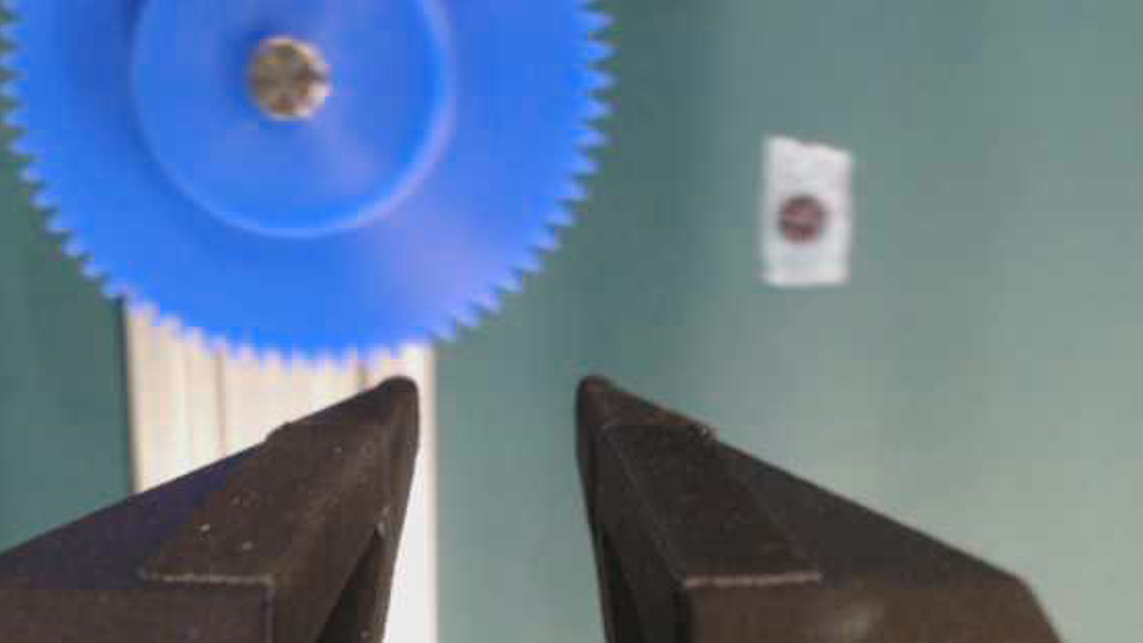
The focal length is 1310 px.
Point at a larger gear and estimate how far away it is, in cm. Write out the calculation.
Position in the image: (301, 91)
Opposite edges: (11, 111), (603, 111)
Apparent span = 603 − 11 = 592 px
True span ≈ 10.0 cm
Depth = focal length × true span / apparent span = 1310 × 10.0 / 592 = 22.1 cm
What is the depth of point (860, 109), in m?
0.283
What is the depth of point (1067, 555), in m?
0.296
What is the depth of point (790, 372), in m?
0.290
